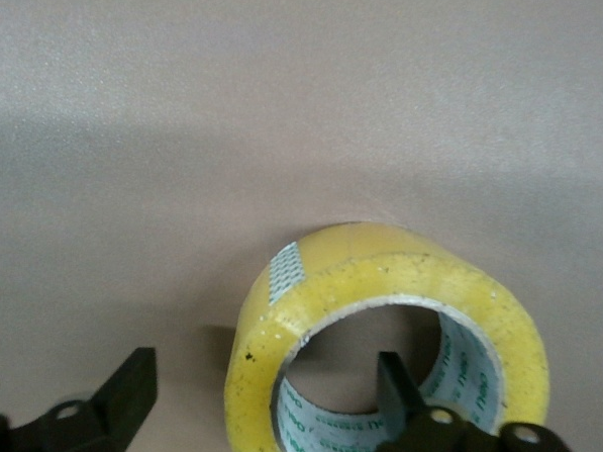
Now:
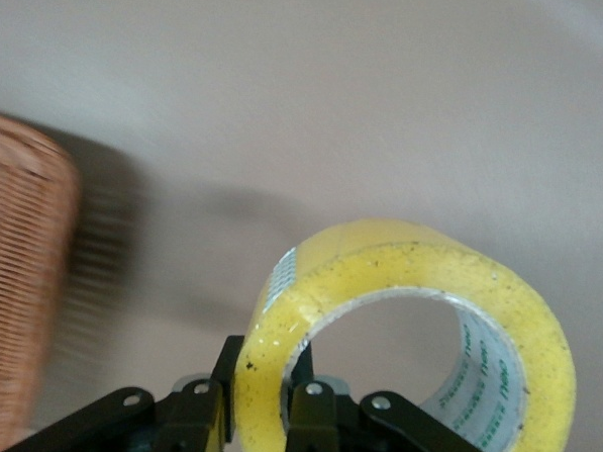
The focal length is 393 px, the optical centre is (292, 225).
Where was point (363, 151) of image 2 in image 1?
out of view
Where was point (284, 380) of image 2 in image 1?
moved
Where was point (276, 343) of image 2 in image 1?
moved
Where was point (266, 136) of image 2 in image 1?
out of view
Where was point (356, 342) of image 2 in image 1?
[165, 239]
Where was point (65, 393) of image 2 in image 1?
out of view
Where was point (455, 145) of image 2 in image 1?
out of view
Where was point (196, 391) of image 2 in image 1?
on the gripper
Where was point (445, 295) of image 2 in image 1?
moved
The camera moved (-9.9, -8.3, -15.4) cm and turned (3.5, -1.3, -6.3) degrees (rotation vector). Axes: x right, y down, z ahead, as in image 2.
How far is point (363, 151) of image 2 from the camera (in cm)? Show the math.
Match in image 1: out of view, so can't triangulate
Depth by eye: about 29.3 cm
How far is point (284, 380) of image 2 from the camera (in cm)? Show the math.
Match in image 1: it moved, so can't triangulate
Depth by eye: about 12.4 cm
